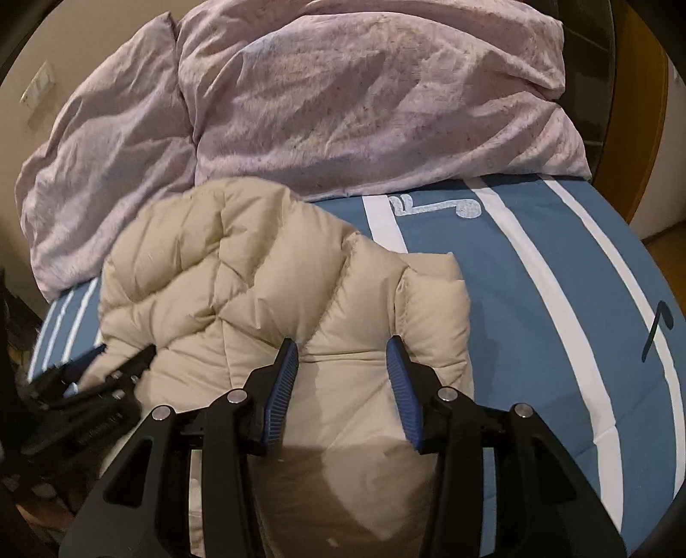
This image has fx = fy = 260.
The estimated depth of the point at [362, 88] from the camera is 217 millimeters.
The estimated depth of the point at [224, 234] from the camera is 129 millimeters.
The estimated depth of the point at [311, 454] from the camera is 86 millimeters.
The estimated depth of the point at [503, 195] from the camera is 262 millimeters.
